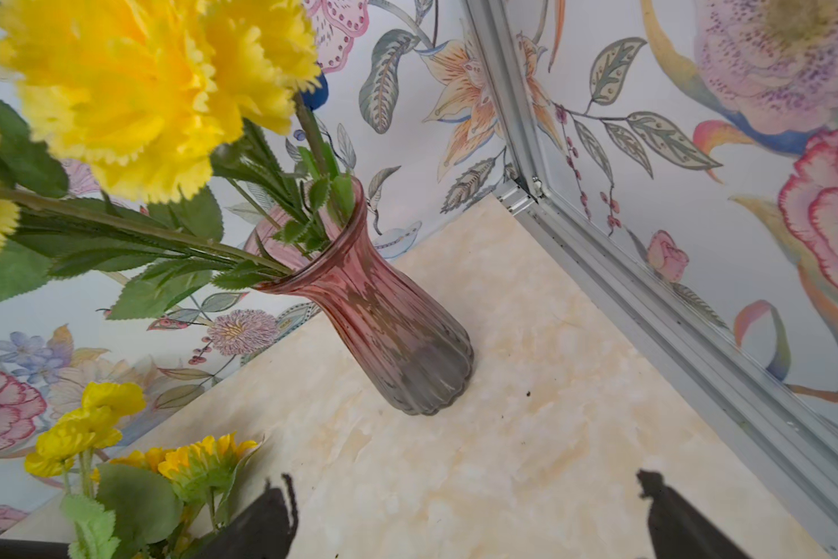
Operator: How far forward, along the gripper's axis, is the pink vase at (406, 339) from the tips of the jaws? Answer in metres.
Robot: 0.205 m
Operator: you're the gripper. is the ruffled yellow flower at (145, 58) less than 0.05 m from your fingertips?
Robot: no
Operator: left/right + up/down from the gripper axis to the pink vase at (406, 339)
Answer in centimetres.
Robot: 5.3 cm left and 8.1 cm down
